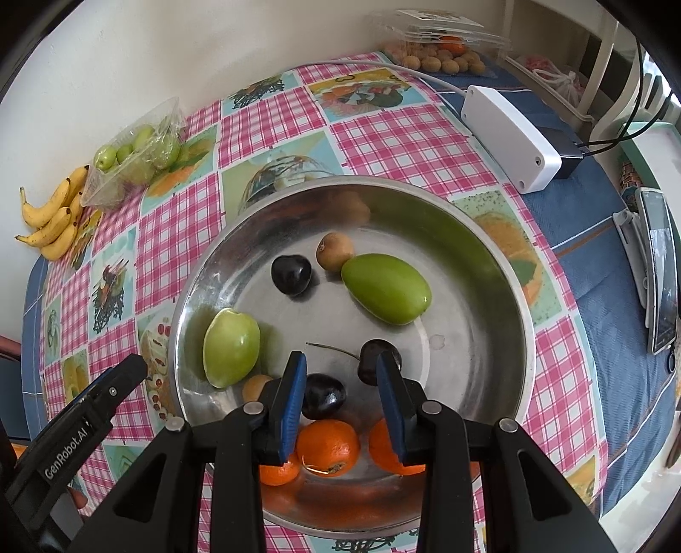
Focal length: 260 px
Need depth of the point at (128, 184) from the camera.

Approx. 0.247 metres

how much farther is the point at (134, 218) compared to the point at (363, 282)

Approx. 0.097 metres

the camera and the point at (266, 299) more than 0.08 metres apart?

Yes

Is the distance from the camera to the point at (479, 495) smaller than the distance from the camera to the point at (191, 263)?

Yes

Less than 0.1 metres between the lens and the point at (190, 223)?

No

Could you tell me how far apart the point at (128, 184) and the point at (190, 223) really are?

Approx. 0.162 metres

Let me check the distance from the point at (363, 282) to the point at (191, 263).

Approx. 0.163 metres

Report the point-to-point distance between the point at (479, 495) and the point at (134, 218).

Approx. 0.447 metres

